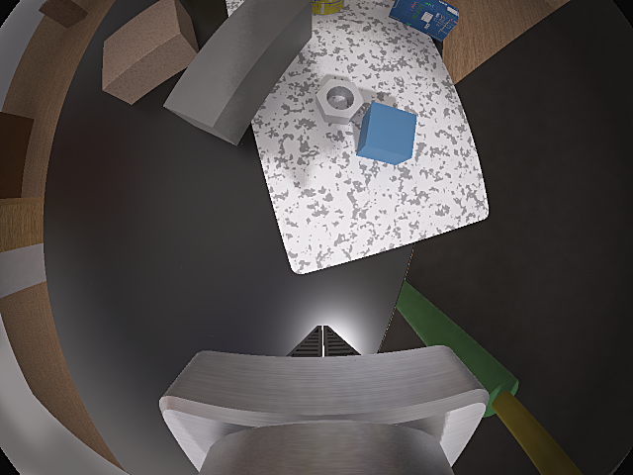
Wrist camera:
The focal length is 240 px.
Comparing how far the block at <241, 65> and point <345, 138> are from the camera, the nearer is the block at <241, 65>.
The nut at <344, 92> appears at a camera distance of 7.6 inches.
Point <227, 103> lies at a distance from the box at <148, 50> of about 5.2 inches.
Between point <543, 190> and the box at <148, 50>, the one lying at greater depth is point <543, 190>.
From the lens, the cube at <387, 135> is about 6.8 inches away.
